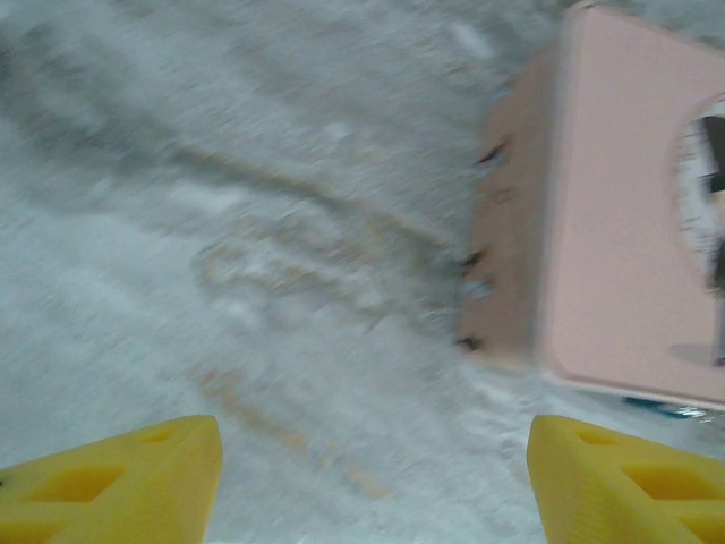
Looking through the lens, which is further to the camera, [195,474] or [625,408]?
[625,408]

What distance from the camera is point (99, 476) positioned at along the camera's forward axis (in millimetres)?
73

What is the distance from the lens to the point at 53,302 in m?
0.212

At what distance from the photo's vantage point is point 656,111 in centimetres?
20.8

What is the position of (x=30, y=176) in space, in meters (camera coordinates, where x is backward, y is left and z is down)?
(-0.215, 0.162, -0.047)

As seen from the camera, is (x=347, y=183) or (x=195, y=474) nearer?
(x=195, y=474)

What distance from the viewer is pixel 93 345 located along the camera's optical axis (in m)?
0.214

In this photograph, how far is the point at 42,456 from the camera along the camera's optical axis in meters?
0.205

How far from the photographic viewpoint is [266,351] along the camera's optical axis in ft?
0.766

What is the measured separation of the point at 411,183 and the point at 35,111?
0.200 metres

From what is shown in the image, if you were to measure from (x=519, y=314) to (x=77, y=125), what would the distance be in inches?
9.27

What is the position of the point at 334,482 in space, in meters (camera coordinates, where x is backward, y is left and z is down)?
(-0.234, 0.013, 0.111)

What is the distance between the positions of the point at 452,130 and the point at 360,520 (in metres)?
0.231

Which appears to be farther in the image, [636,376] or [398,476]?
[398,476]

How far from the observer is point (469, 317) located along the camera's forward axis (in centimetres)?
25.0

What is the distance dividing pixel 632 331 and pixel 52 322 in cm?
26.6

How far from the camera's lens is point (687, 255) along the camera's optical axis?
202 millimetres

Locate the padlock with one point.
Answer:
(660, 408)
